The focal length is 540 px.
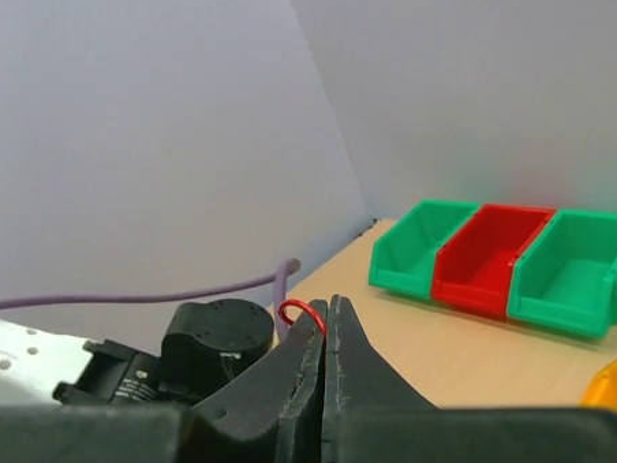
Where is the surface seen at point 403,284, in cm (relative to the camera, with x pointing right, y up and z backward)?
(14.0, -7.8, -78.6)

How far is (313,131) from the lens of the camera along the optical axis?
1022 mm

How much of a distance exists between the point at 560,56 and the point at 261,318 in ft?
1.670

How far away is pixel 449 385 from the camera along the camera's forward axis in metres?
0.632

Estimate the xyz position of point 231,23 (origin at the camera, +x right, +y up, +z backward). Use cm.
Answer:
(-12.5, 33.9, -89.5)

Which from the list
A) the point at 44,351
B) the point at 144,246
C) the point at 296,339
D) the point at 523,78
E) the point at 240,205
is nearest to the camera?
the point at 296,339

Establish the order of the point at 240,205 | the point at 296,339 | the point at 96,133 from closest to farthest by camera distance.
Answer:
the point at 296,339
the point at 96,133
the point at 240,205

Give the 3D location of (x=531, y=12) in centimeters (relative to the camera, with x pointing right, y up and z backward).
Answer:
(26.9, 26.3, -63.2)

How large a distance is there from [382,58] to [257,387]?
84.3 cm

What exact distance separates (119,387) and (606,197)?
2.052 feet

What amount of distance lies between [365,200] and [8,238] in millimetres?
642

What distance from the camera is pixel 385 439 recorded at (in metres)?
0.032

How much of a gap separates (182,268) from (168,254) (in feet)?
0.111

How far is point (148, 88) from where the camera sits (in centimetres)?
83.2

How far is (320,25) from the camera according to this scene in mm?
934

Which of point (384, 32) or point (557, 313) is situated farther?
point (384, 32)

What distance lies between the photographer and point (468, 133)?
0.809 meters

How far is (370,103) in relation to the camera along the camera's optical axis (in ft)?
3.094

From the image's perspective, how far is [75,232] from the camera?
80.1cm

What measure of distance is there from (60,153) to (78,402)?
0.510m

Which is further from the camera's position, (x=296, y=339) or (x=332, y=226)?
(x=332, y=226)

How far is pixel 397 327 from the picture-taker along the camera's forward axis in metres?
0.764

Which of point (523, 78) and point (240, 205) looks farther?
point (240, 205)
